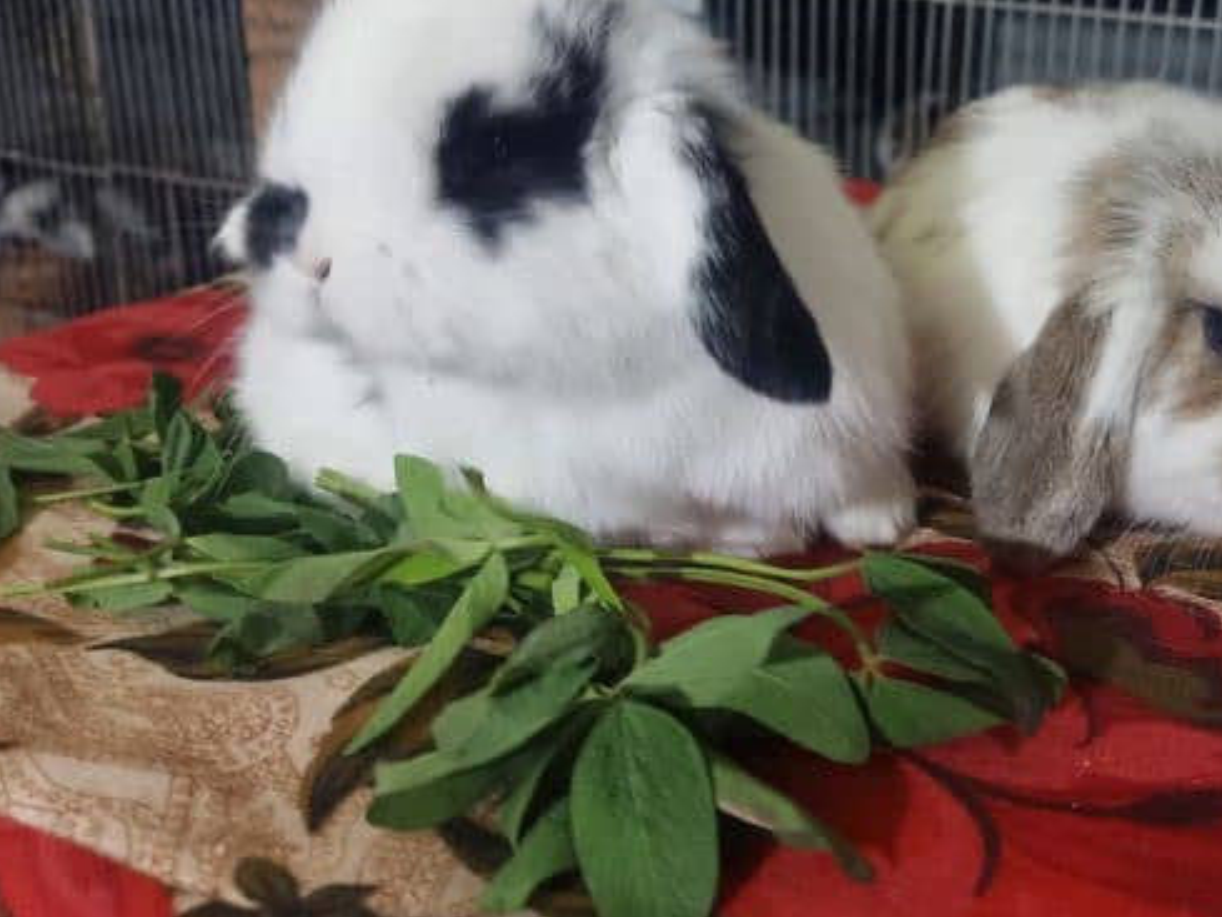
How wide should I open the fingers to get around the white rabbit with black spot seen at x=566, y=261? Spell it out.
Thirteen centimetres.
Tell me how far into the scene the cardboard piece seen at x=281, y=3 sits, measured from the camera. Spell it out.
Ninety-four centimetres.
